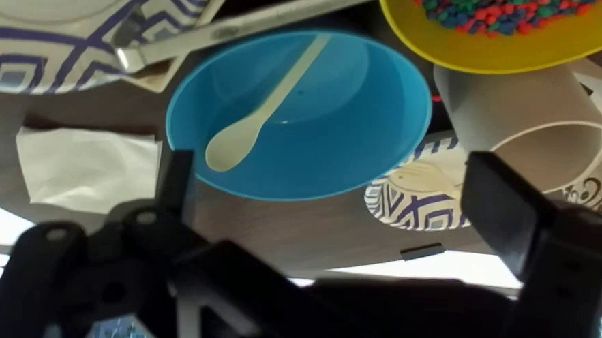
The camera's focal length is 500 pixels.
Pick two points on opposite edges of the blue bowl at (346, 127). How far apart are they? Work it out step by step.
True size ≈ 17.1 cm
Edge pixels: (167, 135), (430, 96)
Size in pixels = √((430 - 167)² + (135 - 96)²) = 266 px
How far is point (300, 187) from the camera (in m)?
0.40
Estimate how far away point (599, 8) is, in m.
0.29
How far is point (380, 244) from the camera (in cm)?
60.0
